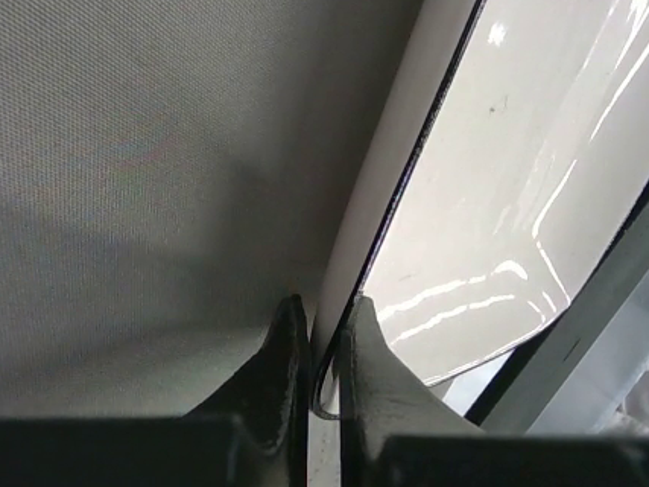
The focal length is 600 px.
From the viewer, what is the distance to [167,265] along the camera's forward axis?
12.1 centimetres

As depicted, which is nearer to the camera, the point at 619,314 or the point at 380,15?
the point at 380,15

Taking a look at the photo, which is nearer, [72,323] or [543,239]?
[72,323]

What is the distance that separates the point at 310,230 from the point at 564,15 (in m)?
0.094

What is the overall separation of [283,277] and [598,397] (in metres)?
0.599

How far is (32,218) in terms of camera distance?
9.6cm

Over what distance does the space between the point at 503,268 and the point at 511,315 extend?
2.9 cm

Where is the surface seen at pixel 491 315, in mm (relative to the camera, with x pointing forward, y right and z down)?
(229, 64, 28)

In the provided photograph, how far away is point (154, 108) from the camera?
0.327 feet

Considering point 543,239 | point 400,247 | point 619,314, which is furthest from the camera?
point 619,314

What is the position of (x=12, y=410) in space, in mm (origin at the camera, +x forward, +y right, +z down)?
(114, -59, 32)

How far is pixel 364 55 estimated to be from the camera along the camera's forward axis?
0.124 meters

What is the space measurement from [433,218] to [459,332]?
0.063 m

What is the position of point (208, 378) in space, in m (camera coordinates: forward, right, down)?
(0.148, -0.028, 0.033)

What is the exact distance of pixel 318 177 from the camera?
135 mm

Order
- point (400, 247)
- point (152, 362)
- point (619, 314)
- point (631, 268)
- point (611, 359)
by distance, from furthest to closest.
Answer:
point (611, 359) → point (619, 314) → point (631, 268) → point (400, 247) → point (152, 362)

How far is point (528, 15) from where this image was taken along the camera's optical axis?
15.2cm

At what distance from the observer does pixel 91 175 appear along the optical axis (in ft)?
0.325

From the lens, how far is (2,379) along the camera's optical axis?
4.28 inches

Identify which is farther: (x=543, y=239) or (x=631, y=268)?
(x=631, y=268)

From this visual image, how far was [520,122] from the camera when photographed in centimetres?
17.7

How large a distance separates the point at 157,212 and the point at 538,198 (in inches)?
5.80
